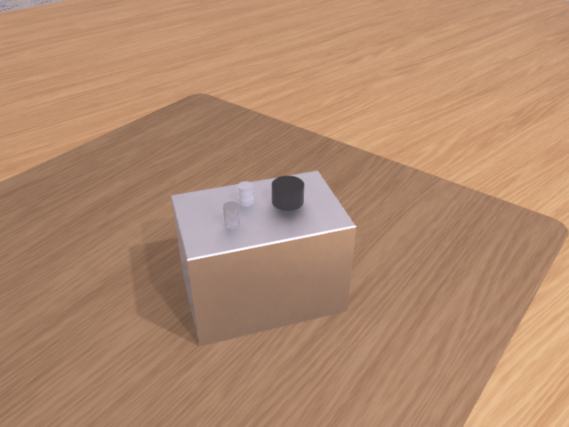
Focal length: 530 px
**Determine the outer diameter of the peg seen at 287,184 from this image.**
0.019 metres

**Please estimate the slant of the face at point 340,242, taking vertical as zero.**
0°

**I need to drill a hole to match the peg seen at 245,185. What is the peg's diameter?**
0.009 metres

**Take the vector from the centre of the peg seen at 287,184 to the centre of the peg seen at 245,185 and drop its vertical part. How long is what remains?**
0.025 metres

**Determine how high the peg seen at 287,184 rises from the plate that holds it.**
0.012 metres

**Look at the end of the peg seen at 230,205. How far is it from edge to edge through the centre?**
0.009 metres

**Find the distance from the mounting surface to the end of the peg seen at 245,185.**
0.012 metres

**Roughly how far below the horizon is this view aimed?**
37°

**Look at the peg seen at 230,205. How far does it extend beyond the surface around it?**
0.013 metres

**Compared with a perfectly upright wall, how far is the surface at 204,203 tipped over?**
90°

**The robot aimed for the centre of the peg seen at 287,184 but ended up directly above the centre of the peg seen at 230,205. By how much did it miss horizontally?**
0.039 metres

